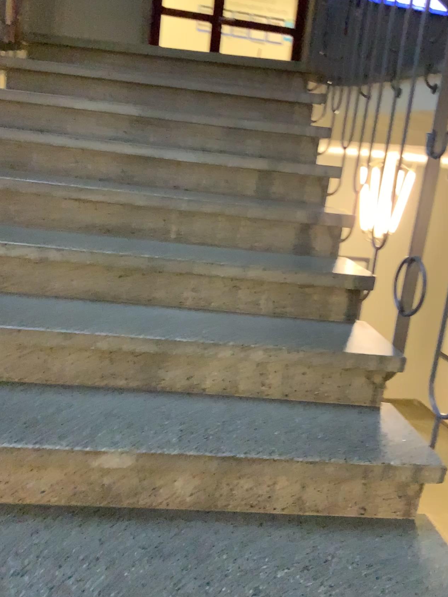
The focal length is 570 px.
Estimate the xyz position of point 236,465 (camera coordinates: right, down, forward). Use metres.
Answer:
(0.03, 0.39, 1.31)

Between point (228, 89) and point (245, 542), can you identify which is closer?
point (245, 542)

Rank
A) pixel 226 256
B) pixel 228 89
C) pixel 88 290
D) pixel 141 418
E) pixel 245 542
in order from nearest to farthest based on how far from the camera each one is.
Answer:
pixel 245 542, pixel 141 418, pixel 88 290, pixel 226 256, pixel 228 89

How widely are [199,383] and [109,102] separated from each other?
1.63 metres

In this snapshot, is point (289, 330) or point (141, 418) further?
point (289, 330)

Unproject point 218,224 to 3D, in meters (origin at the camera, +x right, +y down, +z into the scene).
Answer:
(-0.02, -0.27, 2.06)

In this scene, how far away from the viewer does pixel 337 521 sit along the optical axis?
138 cm

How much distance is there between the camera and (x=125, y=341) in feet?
4.95

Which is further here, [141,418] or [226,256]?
[226,256]

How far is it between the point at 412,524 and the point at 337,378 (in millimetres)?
410

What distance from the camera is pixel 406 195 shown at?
5.61ft

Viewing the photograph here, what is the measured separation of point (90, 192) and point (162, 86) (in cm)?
107

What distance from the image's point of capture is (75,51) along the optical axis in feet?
10.3

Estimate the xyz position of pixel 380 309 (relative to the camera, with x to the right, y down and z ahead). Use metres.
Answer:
(0.49, 0.03, 1.79)

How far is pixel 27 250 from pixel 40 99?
1.17 m

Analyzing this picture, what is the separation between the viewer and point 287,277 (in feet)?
5.96

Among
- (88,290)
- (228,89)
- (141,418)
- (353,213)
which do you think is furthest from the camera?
(228,89)

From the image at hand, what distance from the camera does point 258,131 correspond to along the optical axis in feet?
8.41

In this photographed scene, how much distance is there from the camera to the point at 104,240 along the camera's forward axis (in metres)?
1.92

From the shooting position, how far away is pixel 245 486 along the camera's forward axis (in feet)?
4.41

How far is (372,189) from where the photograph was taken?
6.41 feet

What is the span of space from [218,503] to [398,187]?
1091 mm

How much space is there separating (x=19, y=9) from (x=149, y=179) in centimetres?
139
